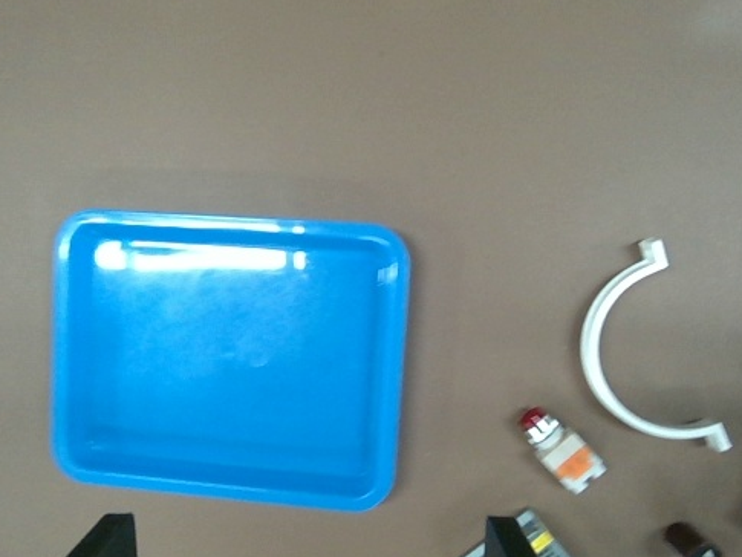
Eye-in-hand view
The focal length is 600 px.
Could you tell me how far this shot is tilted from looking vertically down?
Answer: 3 deg
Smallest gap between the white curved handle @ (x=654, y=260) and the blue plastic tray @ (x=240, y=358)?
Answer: 0.16 m
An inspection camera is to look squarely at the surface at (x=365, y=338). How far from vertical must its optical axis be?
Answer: 1 deg
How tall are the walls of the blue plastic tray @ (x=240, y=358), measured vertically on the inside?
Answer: 0.03 m
